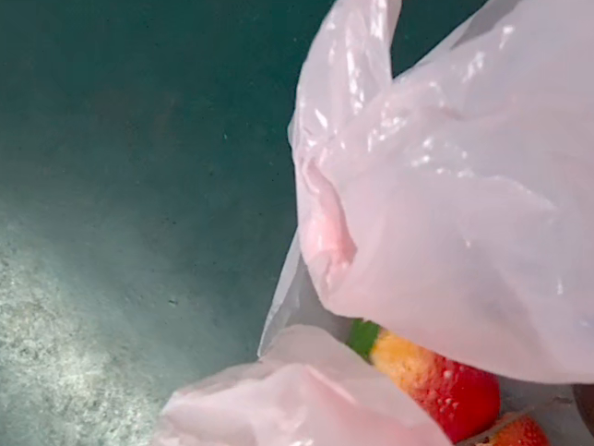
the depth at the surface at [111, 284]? Somewhere near 29.2 cm.
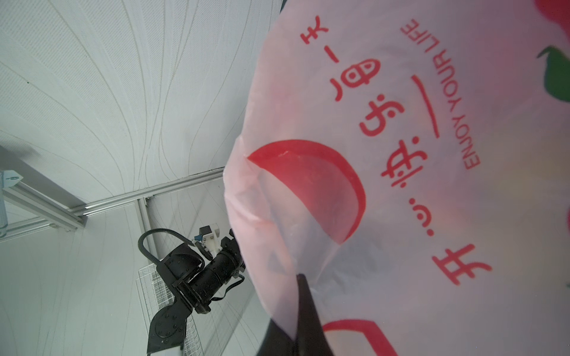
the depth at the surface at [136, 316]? Somewhere near 63.1 cm.
